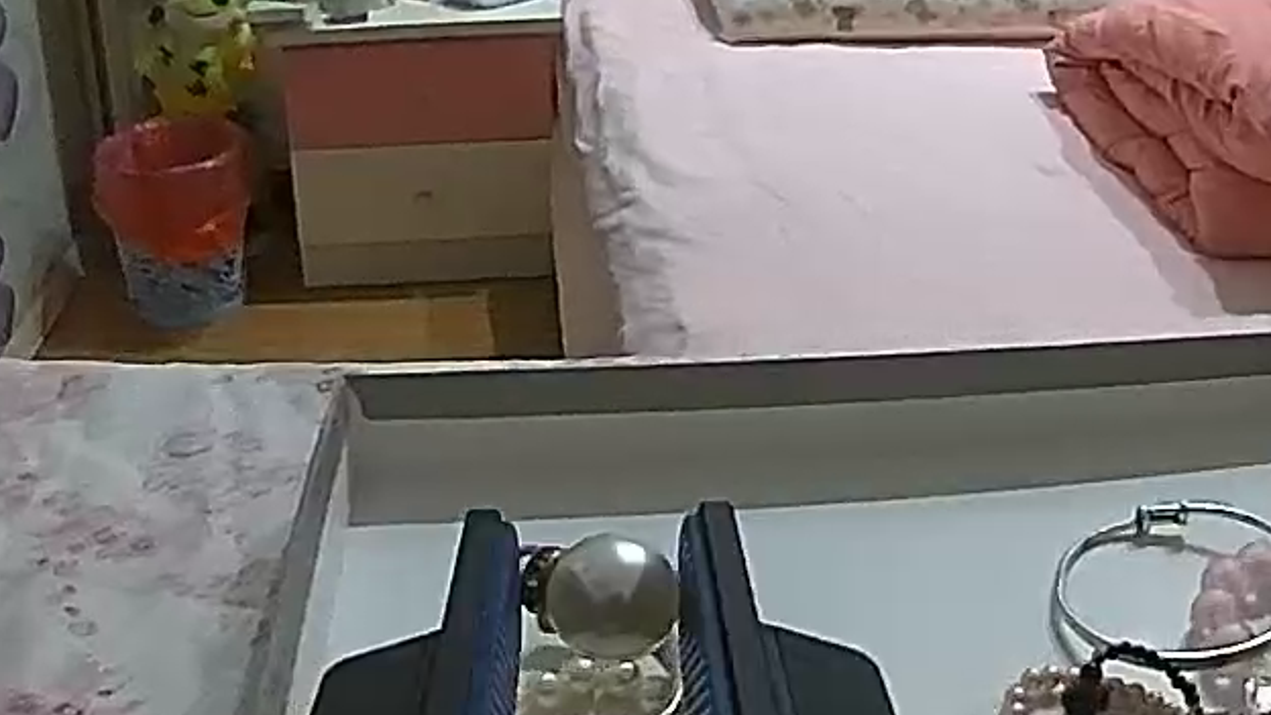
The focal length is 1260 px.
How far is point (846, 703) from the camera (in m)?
0.09
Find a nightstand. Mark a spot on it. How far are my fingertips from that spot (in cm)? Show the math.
Where the fingertips would meet: pixel (597, 559), depth ≈ 13.1 cm
Nightstand: pixel (416, 108), depth ≈ 198.6 cm
Ahead = object depth − fingertip depth = 198.6 − 13.1 = 185.5 cm
Right of the fingertips ≈ -29.1 cm
Down from the fingertips ≈ -23.0 cm
Straight-line distance = √(ahead² + right² + down²) = √(185.5² + (-29.1)² + (-23.0)²) = 189.2 cm
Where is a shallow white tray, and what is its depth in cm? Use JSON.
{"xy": [913, 493], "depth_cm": 34.7}
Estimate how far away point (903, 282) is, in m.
1.16
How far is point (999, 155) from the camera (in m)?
1.44
